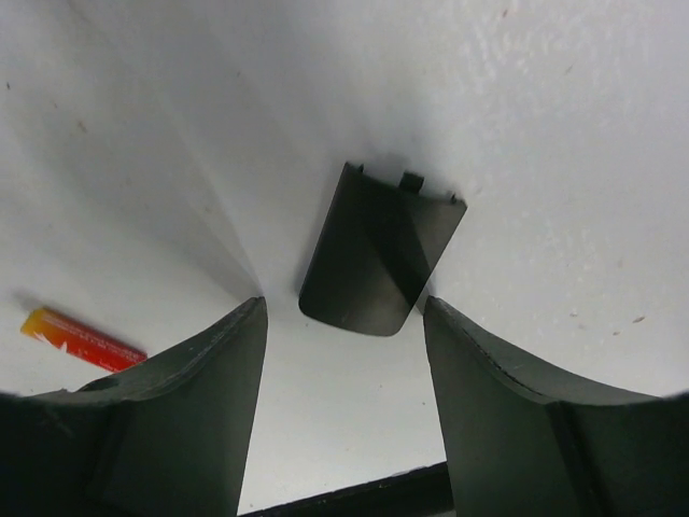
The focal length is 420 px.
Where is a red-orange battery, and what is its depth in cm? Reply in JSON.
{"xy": [51, 327], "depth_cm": 14.9}
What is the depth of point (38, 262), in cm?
14.2
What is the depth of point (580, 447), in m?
0.052
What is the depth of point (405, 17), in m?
0.101
